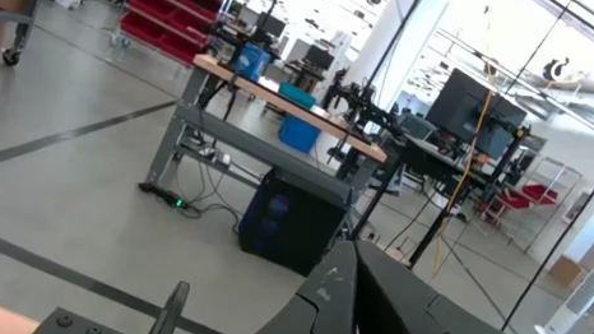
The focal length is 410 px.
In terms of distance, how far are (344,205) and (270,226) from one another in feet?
1.391

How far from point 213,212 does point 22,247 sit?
112.5cm

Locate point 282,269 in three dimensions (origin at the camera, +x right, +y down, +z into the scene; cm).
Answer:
(-8.1, 58.2, 231.5)

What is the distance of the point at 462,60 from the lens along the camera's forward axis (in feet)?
15.053

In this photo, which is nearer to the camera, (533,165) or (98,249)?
(98,249)

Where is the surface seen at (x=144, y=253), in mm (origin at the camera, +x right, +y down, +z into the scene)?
(-687, 390, 1871)

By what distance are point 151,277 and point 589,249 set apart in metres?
5.265

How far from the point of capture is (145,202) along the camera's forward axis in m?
2.279

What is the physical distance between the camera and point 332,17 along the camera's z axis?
13.036 ft

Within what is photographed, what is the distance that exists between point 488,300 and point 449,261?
0.530 m

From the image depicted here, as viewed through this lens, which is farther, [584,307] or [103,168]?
[584,307]

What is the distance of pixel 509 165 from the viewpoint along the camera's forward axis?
249.6 cm

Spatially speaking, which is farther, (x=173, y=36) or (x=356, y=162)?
(x=173, y=36)

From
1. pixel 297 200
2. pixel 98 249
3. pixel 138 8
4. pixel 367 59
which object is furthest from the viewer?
pixel 138 8

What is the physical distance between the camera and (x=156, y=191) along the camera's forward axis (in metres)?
2.408

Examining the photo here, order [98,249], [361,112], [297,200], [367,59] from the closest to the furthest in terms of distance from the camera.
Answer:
1. [98,249]
2. [297,200]
3. [361,112]
4. [367,59]

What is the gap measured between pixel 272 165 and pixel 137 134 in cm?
122.4

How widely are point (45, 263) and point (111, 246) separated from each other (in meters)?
0.295

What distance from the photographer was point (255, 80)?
2.265 metres

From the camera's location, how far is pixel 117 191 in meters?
2.233

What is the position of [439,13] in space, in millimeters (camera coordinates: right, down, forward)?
(983, -1057, 2868)

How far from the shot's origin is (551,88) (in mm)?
4882

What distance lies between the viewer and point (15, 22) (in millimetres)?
2920
